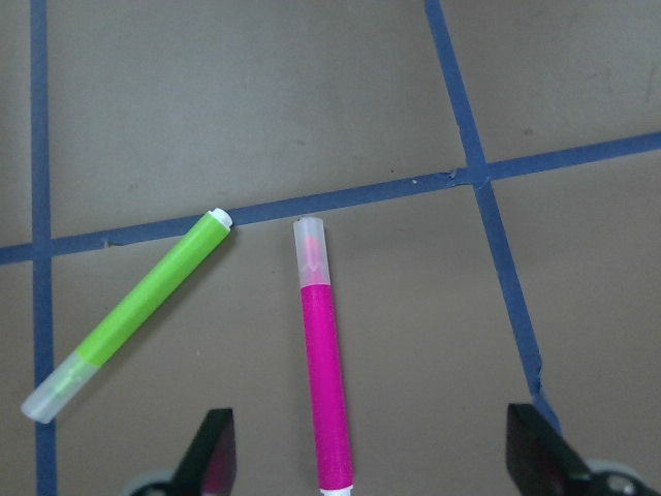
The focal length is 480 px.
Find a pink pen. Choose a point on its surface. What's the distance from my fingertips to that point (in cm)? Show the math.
Where the fingertips would meet: at (367, 421), depth ~ 16.0 cm
Pink pen: at (334, 464), depth ~ 21.6 cm
Ahead = object depth - fingertip depth = 21.6 - 16.0 = 5.6 cm
Right of the fingertips ~ -1.1 cm
Down from the fingertips ~ 4.0 cm
Total distance = sqrt(ahead**2 + right**2 + down**2) = sqrt(5.6**2 + (-1.1)**2 + 4.0**2) = 7.0 cm
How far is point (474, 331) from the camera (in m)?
0.24
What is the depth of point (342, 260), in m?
0.25
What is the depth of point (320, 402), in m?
0.23
